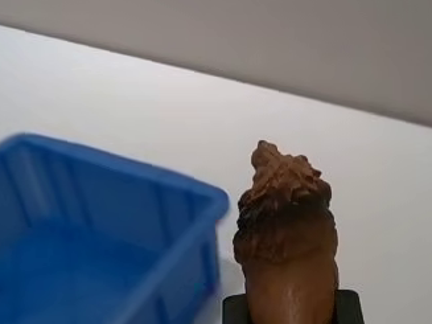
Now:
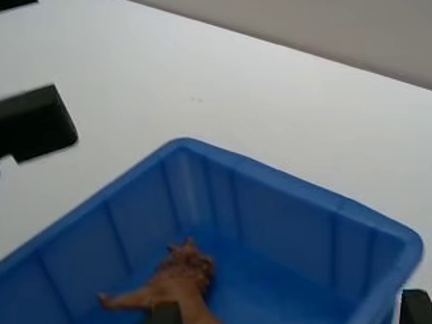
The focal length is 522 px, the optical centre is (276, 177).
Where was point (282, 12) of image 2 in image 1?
[130, 26]
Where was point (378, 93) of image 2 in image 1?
[220, 92]
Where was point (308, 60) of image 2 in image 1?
[157, 68]
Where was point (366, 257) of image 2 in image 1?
[189, 218]
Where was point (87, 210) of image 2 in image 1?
out of view
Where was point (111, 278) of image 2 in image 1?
out of view
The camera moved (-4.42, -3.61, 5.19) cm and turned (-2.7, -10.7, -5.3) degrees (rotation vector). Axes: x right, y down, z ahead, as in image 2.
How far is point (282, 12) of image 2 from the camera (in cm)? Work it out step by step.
Match in image 1: (130, 26)
Lens distortion: small
With the camera's turn undone = (130, 26) rotated by (2.7, 10.7, 5.3) degrees = (245, -4)
Disparity in x = 245 - 282 = -37 px
Pixels from centre = 245 - 276 = -31 px
Depth = (focal length * move right - pixels from centre * move ahead) / disparity = (522 * (-4.42) - (-31) * 5.19) / (-37) = (-2307.24 - (-160.89)) / (-37) = -2146.35 / (-37) = 58.0 cm
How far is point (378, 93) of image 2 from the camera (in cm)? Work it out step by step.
Match in image 1: (220, 92)
Lens distortion: small
With the camera's turn undone = (220, 92) rotated by (2.7, 10.7, 5.3) degrees = (327, 66)
Disparity in x = 327 - 378 = -51 px
Pixels from centre = 327 - 276 = 51 px
Depth = (focal length * move right - pixels from centre * move ahead) / disparity = (522 * (-4.42) - 51 * 5.19) / (-51) = (-2307.24 - 264.69) / (-51) = -2571.93 / (-51) = 50.4 cm
